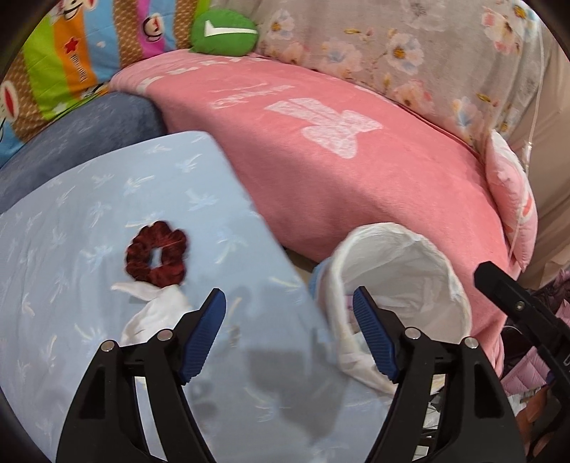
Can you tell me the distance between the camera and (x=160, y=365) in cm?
5.4

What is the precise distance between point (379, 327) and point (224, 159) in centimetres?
35.6

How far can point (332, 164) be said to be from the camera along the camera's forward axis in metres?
0.337

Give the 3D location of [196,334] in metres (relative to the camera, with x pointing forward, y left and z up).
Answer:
(0.075, 0.037, -0.041)

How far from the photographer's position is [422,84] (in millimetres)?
584

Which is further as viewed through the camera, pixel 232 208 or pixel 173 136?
pixel 173 136

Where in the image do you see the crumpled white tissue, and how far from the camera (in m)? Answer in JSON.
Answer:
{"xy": [153, 310], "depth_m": 0.157}

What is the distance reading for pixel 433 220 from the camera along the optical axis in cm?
31.0

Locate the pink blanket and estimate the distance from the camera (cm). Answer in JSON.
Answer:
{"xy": [356, 185], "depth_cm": 32.7}

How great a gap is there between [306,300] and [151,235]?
190 millimetres

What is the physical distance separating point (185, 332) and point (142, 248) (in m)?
0.173

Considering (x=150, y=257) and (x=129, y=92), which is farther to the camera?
(x=129, y=92)

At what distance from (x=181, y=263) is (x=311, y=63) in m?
1.022

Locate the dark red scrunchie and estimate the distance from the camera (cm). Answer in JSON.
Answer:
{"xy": [157, 254], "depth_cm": 22.3}

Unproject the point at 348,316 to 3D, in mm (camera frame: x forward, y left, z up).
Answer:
(211, -61, -87)

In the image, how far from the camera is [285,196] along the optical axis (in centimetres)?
40.6

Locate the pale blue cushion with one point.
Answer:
(89, 221)

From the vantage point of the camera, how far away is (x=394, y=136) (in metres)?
0.475

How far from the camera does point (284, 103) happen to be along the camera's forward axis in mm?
439

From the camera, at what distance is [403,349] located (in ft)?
0.218

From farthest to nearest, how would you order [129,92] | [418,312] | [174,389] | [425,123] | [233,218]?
[425,123] > [129,92] > [418,312] > [233,218] > [174,389]
